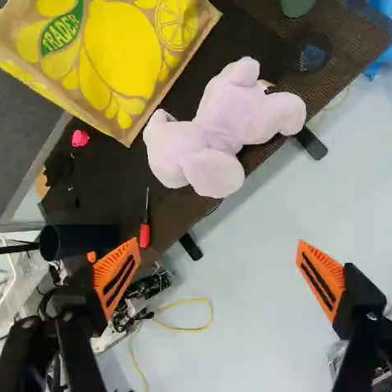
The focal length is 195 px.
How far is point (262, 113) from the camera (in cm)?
33.0
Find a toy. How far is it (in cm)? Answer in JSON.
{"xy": [222, 122], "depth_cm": 33.2}
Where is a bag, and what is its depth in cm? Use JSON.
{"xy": [121, 50], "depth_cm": 44.4}
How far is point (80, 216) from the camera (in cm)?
66.1
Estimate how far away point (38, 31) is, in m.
0.36
